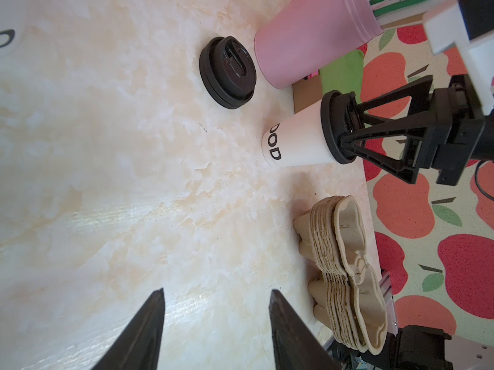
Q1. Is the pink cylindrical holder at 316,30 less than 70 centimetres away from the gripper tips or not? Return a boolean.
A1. true

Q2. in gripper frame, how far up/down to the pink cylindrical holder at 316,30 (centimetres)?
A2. Move 13.3 centimetres up.

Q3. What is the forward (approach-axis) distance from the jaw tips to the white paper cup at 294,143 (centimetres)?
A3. Close to 21.3 centimetres.

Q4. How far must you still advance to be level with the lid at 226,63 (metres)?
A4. The lid at 226,63: 0.236 metres.

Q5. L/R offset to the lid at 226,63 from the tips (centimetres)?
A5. Just about 1.2 centimetres to the right.

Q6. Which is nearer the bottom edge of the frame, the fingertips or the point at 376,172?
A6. The fingertips are closer to the bottom edge than the point at 376,172.

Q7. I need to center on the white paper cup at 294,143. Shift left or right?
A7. Confirmed: right.

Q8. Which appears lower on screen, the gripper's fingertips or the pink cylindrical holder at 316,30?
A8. The gripper's fingertips are lower in the photo.

